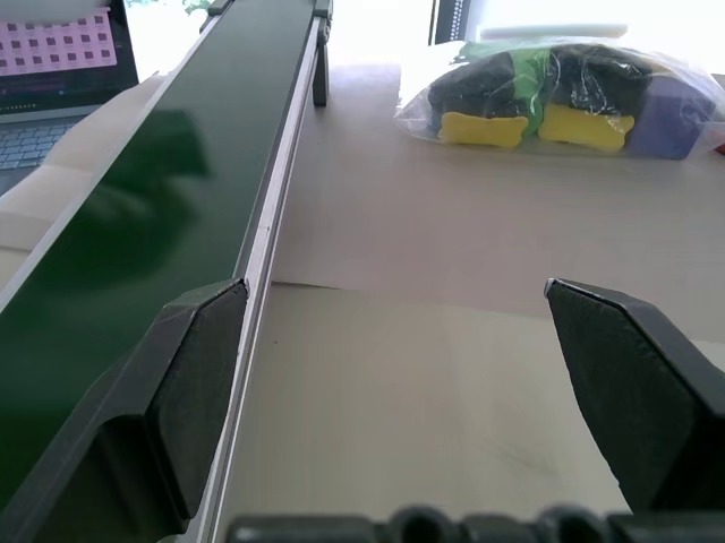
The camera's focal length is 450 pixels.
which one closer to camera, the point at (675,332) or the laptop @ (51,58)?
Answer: the point at (675,332)
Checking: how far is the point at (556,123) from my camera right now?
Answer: around 34.0 cm
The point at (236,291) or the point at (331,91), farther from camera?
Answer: the point at (331,91)
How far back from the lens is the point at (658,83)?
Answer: around 31.2 cm
